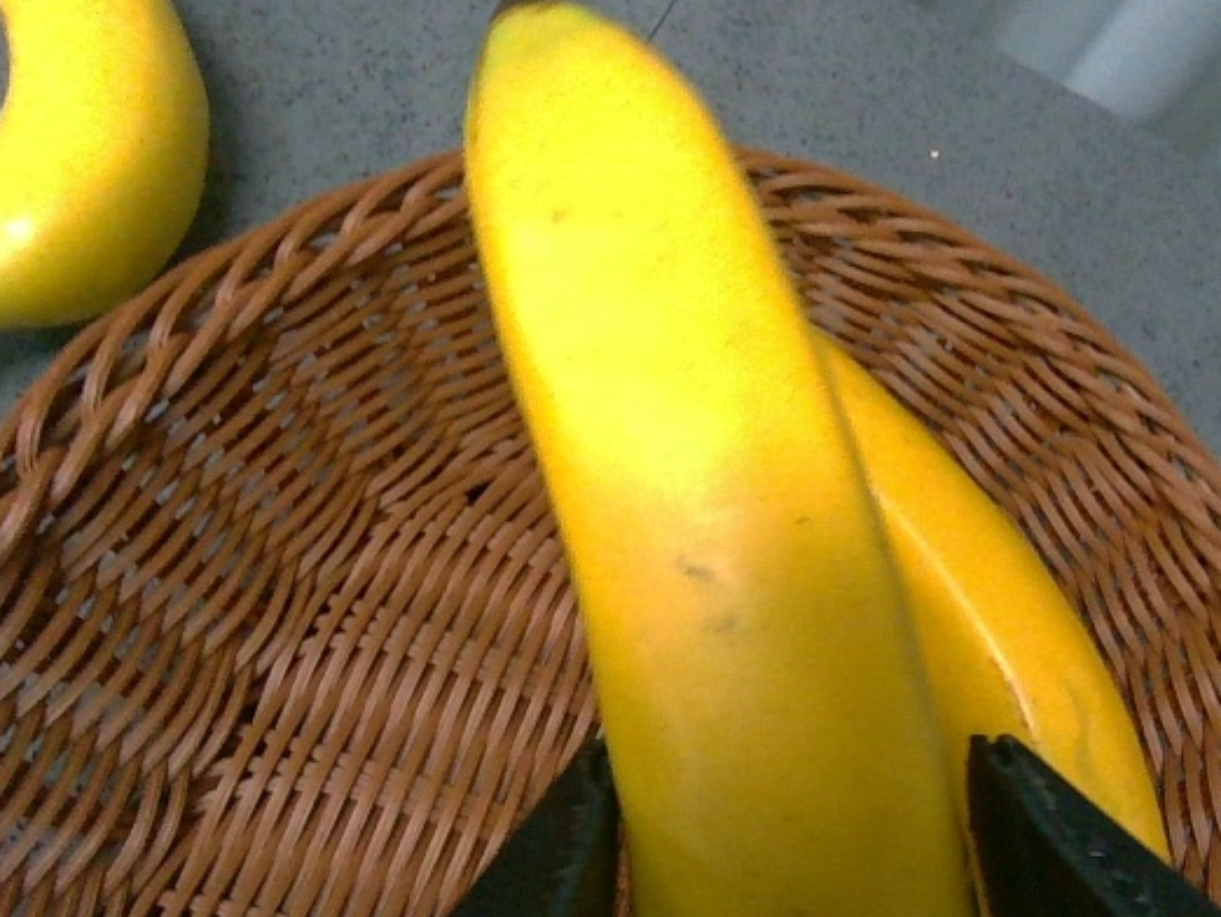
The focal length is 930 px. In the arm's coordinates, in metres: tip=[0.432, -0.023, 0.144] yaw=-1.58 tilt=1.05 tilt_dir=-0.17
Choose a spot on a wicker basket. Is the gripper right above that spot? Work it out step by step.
Wicker basket: pixel (260, 653)
Going straight down, the gripper lands at: (759, 758)
Gap right in the image ≈ -0.071 m
Gap up in the image ≈ 0.044 m
Image right, in the arm's axes = (cos(yaw), sin(yaw)) = (cos(-1.58), sin(-1.58)) = (-0.009, -1.000)
Image up, in the arm's axes = (-sin(yaw), cos(yaw)) = (1.000, -0.009)
Move = gap right * image right + gap up * image up = -0.071 * (-0.009, -1.000) + 0.044 * (1.000, -0.009) = (0.045, 0.071) m
New position = tip + move = (0.432, -0.023) + (0.045, 0.071) = (0.477, 0.048) m
Length of the move = sqrt(0.045^2 + 0.071^2) = 0.084 m
Lined up (within 0.02 m)? 0.084 >= 0.02, so no
